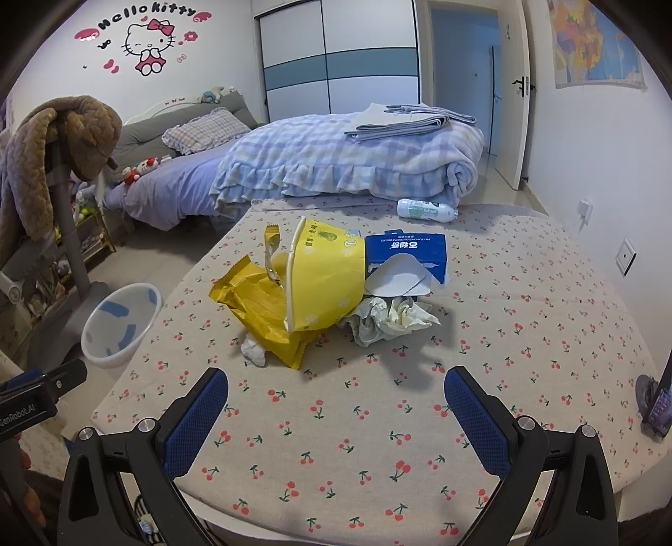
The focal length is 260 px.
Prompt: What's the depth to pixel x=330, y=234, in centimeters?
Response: 25.9

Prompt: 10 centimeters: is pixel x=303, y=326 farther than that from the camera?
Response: yes

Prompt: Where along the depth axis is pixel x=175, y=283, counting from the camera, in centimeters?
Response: 90.2

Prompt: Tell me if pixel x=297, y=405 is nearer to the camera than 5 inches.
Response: no

